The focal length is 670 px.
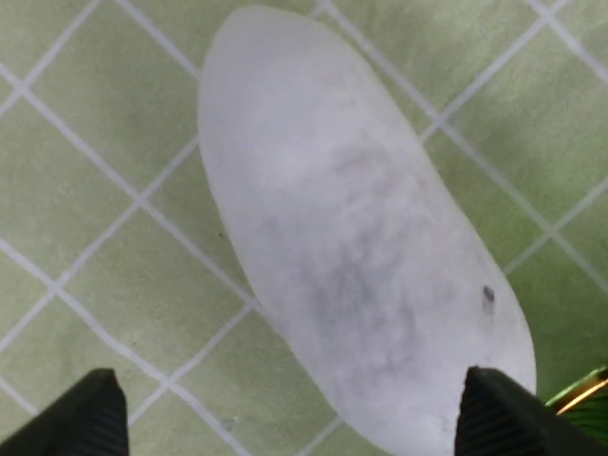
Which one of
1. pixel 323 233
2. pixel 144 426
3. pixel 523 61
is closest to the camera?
pixel 323 233

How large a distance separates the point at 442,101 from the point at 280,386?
3.96 inches

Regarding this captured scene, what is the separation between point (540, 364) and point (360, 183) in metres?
0.094

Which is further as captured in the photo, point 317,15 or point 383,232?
point 317,15

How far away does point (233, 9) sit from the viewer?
7.62 inches

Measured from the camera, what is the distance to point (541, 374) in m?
0.210

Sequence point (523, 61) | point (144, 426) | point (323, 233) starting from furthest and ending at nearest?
point (144, 426) > point (523, 61) > point (323, 233)

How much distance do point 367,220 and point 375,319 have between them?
2.3 cm

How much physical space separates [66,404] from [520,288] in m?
0.148

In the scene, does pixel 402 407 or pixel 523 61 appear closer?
pixel 402 407

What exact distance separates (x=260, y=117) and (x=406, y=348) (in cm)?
6.5

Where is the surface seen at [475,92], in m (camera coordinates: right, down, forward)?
(0.049, -0.039, 0.195)

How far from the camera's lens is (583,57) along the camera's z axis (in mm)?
193

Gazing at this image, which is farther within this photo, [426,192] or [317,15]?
[317,15]

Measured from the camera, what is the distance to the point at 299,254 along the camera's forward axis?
6.24 inches

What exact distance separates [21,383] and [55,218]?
57 millimetres

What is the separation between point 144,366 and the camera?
0.213 metres

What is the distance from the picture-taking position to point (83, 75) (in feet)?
0.650

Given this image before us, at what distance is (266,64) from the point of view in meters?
0.165

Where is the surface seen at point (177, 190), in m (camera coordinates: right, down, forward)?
(-0.039, -0.011, 0.203)

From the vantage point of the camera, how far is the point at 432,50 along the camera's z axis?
194 mm

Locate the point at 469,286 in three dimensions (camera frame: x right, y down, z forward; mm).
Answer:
(39, 14, 160)

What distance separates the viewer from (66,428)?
9.0 centimetres
